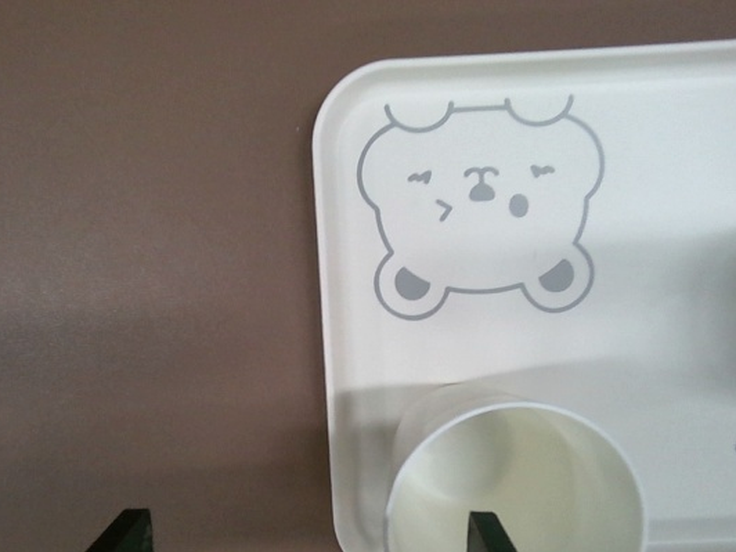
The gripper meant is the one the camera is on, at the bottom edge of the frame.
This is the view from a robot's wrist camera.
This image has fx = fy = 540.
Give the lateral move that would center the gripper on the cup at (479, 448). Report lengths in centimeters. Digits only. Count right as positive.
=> +7.0
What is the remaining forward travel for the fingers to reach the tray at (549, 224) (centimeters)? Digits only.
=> 7.3
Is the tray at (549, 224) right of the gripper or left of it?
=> right
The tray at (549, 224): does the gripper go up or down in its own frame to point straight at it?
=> up
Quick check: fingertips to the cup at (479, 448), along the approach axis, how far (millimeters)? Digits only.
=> 73
